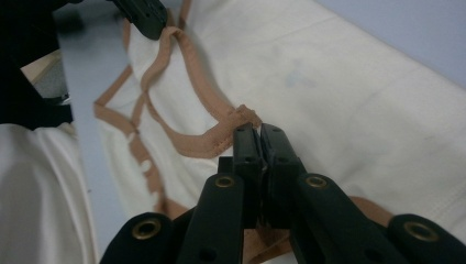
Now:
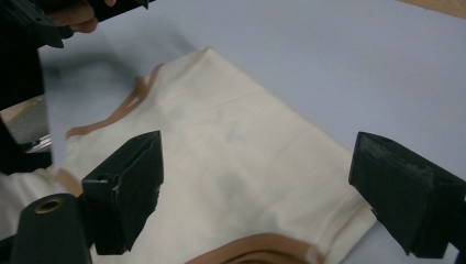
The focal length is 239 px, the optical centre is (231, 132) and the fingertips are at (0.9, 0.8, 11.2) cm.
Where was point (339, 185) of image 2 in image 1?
[464, 149]
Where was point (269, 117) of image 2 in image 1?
[347, 53]
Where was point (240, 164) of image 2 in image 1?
[308, 116]
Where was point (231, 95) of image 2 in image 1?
[290, 25]
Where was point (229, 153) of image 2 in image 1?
[292, 101]
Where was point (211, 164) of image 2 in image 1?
[269, 115]
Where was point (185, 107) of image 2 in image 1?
[229, 42]
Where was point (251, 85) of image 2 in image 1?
[317, 11]
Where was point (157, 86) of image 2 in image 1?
[191, 17]
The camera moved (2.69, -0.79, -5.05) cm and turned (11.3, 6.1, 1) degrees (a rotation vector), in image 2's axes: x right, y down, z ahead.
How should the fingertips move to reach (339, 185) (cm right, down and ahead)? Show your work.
Same point in image 1: (464, 149)
Lens distortion: small
With the camera's turn undone = (464, 149) rotated by (-11.3, -6.1, -1) degrees = (426, 190)
Parallax in x = 426 - 339 = 87 px
Pixels from centre = 426 - 231 = 195 px
Depth = (focal length * move right - pixels from centre * move ahead) / parallax = (239 * 2.69 - 195 * (-5.05)) / 87 = (642.91 - (-984.75)) / 87 = 1627.66 / 87 = 18.7 cm
Right of the camera = (x - centre x) * depth / focal length = (339 - 231) * 18.7 / 239 = 8.5 cm
Down from the camera = (y - centre y) * depth / focal length = (185 - 132) * 18.7 / 239 = 4.1 cm
From the fingertips = (right, down, depth) - fingertips = (8.5, 4.1, 18.7) - (0.9, 0.8, 11.2) = (7.6, 3.3, 7.5) cm
Between the fingers? no
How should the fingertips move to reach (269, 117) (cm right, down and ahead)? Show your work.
Same point in image 1: (347, 53)
Lens distortion: small
With the camera's turn undone = (347, 53) rotated by (-11.3, -6.1, -1) degrees = (312, 103)
Parallax in x = 312 - 269 = 43 px
Pixels from centre = 312 - 231 = 81 px
Depth = (focal length * move right - pixels from centre * move ahead) / parallax = (239 * 2.69 - 81 * (-5.05)) / 43 = (642.91 - (-409.05)) / 43 = 1051.96 / 43 = 24.5 cm
Right of the camera = (x - centre x) * depth / focal length = (269 - 231) * 24.5 / 239 = 3.9 cm
Down from the camera = (y - centre y) * depth / focal length = (117 - 132) * 24.5 / 239 = -1.5 cm
From the fingertips = (right, down, depth) - fingertips = (3.9, -1.5, 24.5) - (0.9, 0.8, 11.2) = (3.0, -2.3, 13.3) cm
Between the fingers? no
